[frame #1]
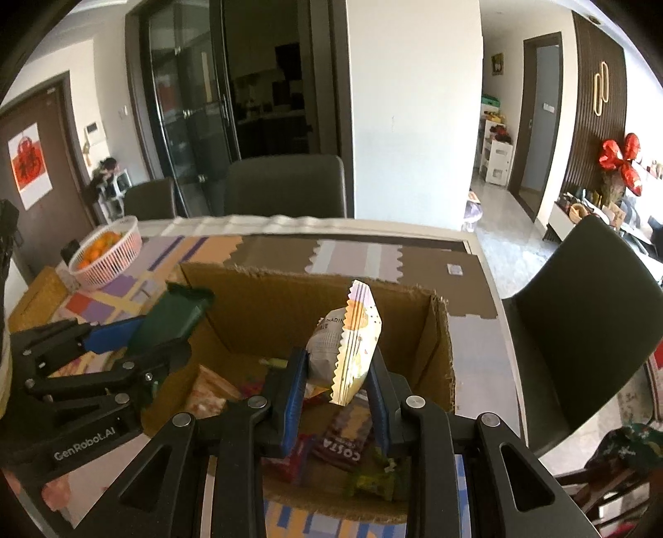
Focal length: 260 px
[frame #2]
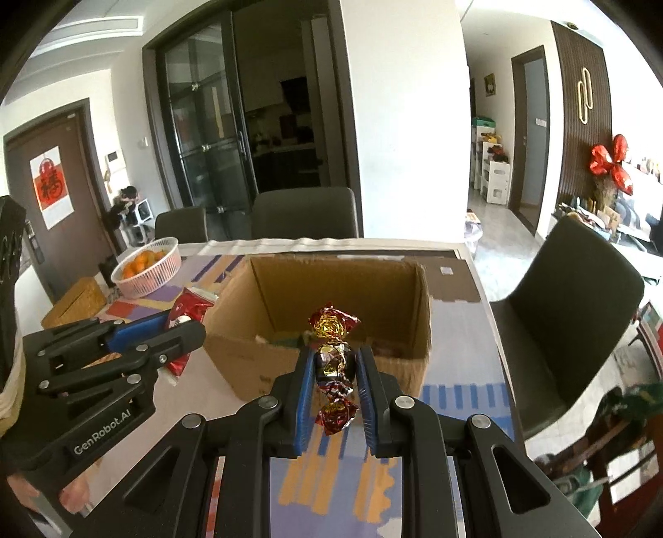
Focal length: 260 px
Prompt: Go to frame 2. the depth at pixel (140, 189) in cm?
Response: 164.9 cm

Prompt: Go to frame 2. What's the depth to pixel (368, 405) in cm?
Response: 7.6 cm

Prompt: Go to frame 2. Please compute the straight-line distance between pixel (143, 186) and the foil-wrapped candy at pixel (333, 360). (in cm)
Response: 242.2 cm

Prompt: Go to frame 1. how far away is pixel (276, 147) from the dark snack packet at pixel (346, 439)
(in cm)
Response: 350.4 cm

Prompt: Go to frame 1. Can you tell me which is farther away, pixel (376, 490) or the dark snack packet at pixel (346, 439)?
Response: The dark snack packet at pixel (346, 439)

